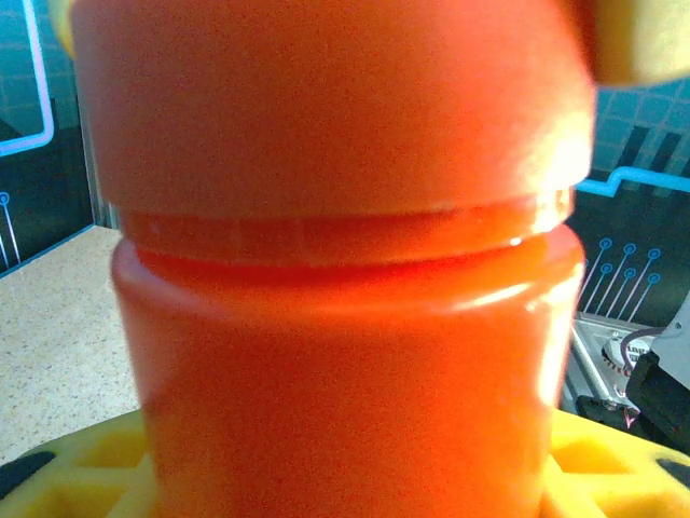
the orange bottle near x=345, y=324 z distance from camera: 4.4 cm
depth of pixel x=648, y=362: 36.2 cm
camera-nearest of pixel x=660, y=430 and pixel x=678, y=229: pixel x=660, y=430
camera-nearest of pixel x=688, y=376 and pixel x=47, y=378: pixel x=688, y=376
